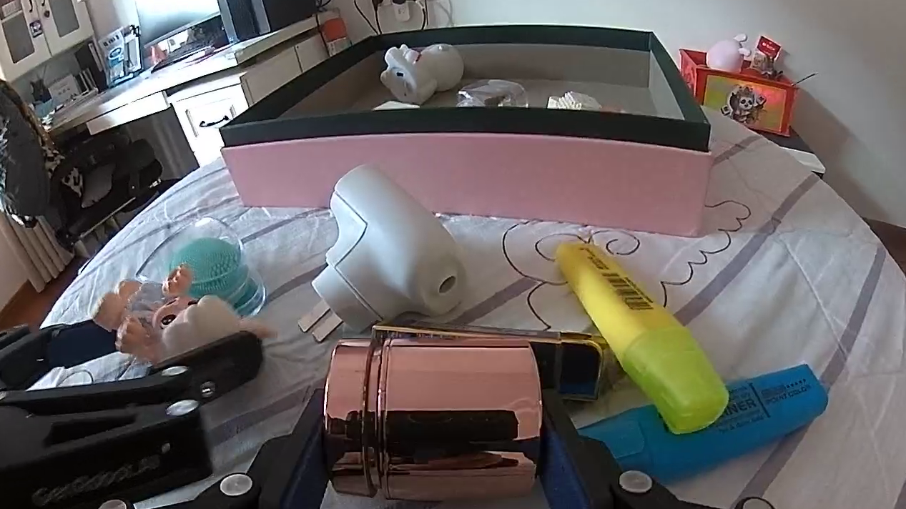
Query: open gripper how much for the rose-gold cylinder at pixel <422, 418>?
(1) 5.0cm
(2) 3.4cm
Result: 1
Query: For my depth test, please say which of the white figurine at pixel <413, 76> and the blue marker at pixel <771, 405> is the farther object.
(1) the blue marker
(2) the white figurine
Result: 2
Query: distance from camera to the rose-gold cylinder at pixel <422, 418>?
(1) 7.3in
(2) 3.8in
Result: 2
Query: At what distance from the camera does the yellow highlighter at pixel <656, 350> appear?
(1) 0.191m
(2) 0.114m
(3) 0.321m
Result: 2
